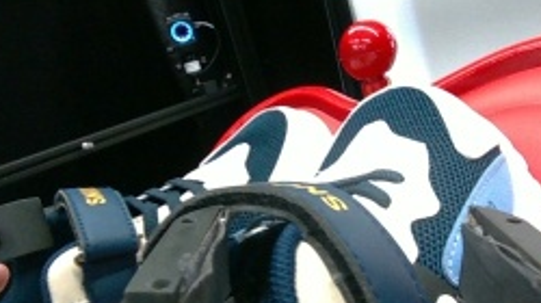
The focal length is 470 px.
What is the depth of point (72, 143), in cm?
107.9
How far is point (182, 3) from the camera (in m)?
1.28
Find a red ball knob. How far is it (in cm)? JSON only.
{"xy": [366, 48], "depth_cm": 24.8}
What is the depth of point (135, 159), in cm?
120.5
